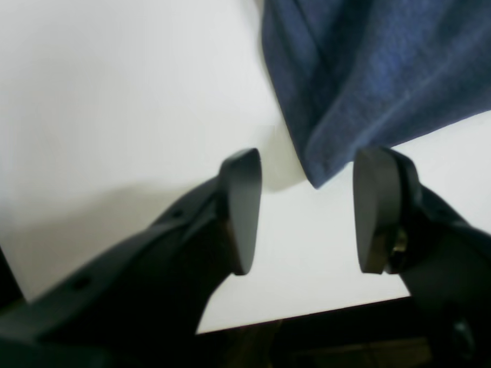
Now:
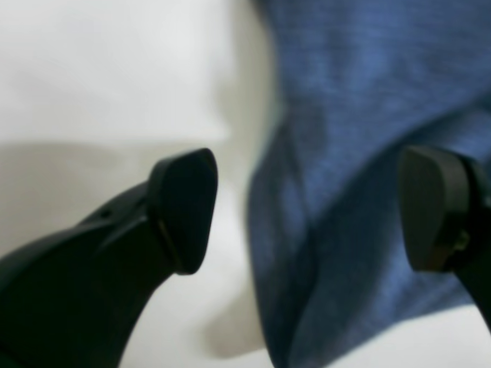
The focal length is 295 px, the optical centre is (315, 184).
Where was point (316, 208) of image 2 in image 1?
[320, 27]
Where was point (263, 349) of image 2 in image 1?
[308, 181]
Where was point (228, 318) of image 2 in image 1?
[273, 157]
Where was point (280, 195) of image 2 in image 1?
[286, 23]
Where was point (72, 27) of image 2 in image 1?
out of view
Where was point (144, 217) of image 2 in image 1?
on the gripper
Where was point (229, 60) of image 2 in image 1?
out of view
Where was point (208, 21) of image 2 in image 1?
out of view
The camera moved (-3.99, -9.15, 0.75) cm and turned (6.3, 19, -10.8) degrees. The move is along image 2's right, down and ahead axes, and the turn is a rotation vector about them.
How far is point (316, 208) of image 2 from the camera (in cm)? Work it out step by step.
Same point in image 1: (320, 27)
Lens distortion: small
Without the rotation = (320, 27) rotated by (-6.3, -19, 10.8) degrees = (249, 57)
Disparity in y = 57 - 208 = -151 px
Pixels from centre = 57 - 184 = -127 px
Depth = (focal length * move down - pixels from centre * move ahead) / disparity = (295 * (-9.15) - (-127) * 0.75) / (-151) = (-2699.25 - (-95.25)) / (-151) = -2604 / (-151) = 17.2 cm
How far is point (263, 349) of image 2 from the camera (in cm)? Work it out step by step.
Same point in image 1: (308, 181)
Lens distortion: small
Without the rotation = (308, 181) rotated by (-6.3, -19, 10.8) degrees = (203, 203)
Disparity in y = 203 - 349 = -146 px
Pixels from centre = 203 - 184 = 19 px
Depth = (focal length * move down - pixels from centre * move ahead) / disparity = (295 * (-9.15) - 19 * 0.75) / (-146) = (-2699.25 - 14.25) / (-146) = -2713.5 / (-146) = 18.6 cm
